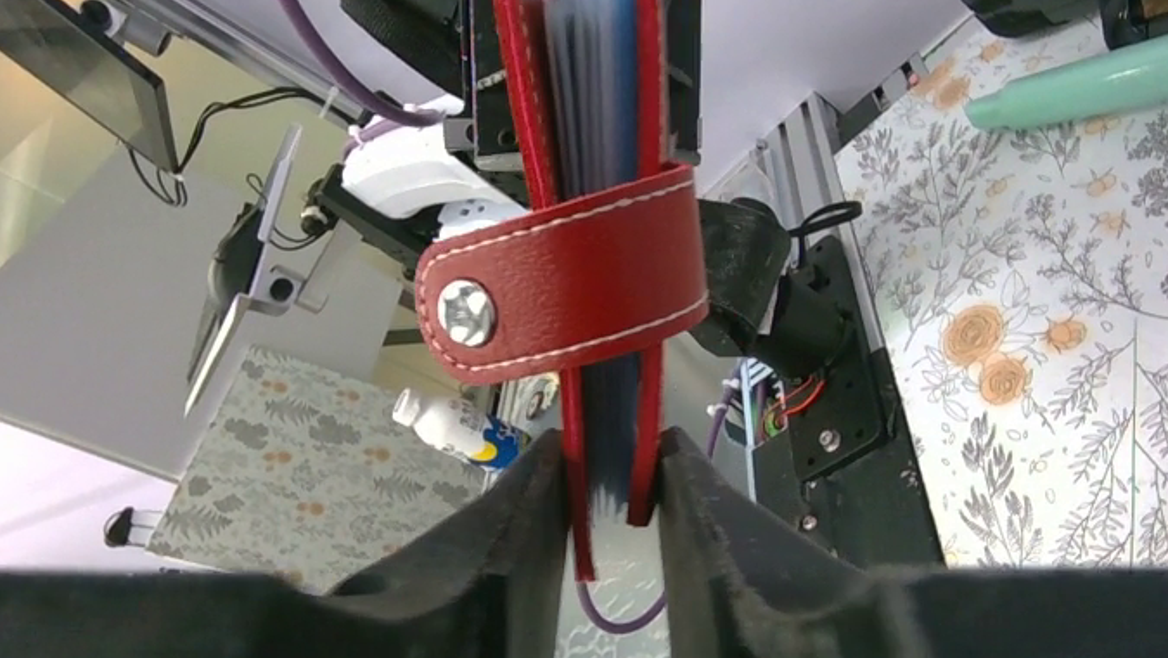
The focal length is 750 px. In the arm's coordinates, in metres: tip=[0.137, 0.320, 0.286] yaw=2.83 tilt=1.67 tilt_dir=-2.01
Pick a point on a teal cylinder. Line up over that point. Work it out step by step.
Teal cylinder: pixel (1158, 70)
Going straight down, the gripper lands: below the picture
Offset right in the picture ≈ 0.148 m
Offset up in the picture ≈ 0.282 m
Picture right, in the arm's axes = (cos(yaw), sin(yaw)) = (cos(2.83), sin(2.83)) = (-0.952, 0.307)
Picture up, in the arm's axes = (-sin(yaw), cos(yaw)) = (-0.307, -0.952)
Move = offset right · picture right + offset up · picture up = 0.148 · (-0.952, 0.307) + 0.282 · (-0.307, -0.952) = (-0.227, -0.223) m
Goal = tip + move = (0.137, 0.320) + (-0.227, -0.223) = (-0.090, 0.097) m
Distance to move = √((-0.227)² + (-0.223)²) = 0.318 m
Lined up before the move (within 0.02 m)? 0.318 ≥ 0.02, so no
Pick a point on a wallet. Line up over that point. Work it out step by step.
Wallet: pixel (533, 148)
Going straight down, the gripper lands: below the picture
Offset right in the picture ≈ 0.039 m
Offset up in the picture ≈ 0.008 m
Picture right, in the arm's axes = (cos(yaw), sin(yaw)) = (cos(2.83), sin(2.83)) = (-0.952, 0.307)
Picture up, in the arm's axes = (-sin(yaw), cos(yaw)) = (-0.307, -0.952)
Move = offset right · picture right + offset up · picture up = 0.039 · (-0.952, 0.307) + 0.008 · (-0.307, -0.952) = (-0.040, 0.004) m
Goal = tip + move = (0.137, 0.320) + (-0.040, 0.004) = (0.097, 0.324) m
Distance to move = √((-0.040)² + 0.004²) = 0.040 m
Lined up before the move (within 0.02 m)? 0.040 ≥ 0.02, so no
